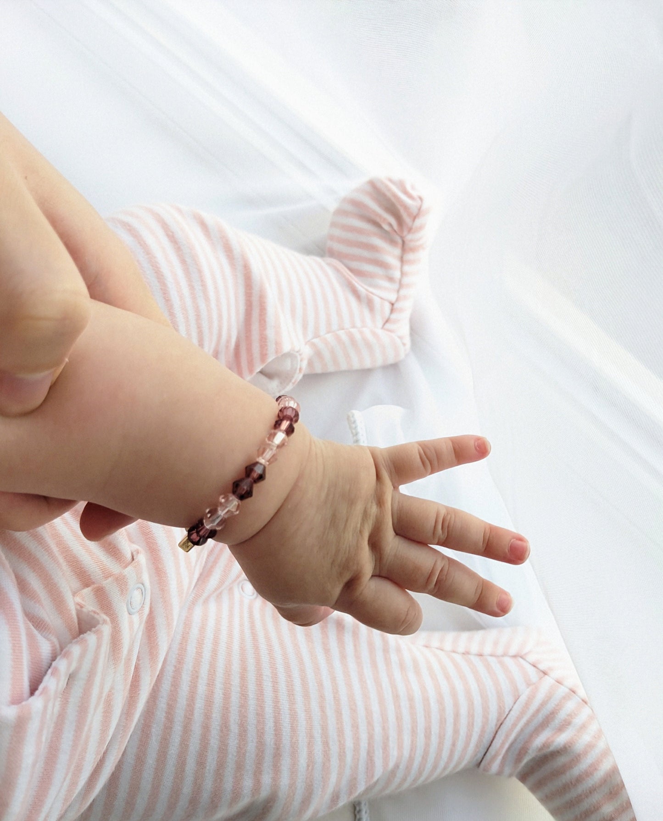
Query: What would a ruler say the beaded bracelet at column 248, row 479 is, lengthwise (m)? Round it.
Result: Approximately 0.05 m.
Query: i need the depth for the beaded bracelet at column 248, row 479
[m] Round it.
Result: Approximately 0.27 m.
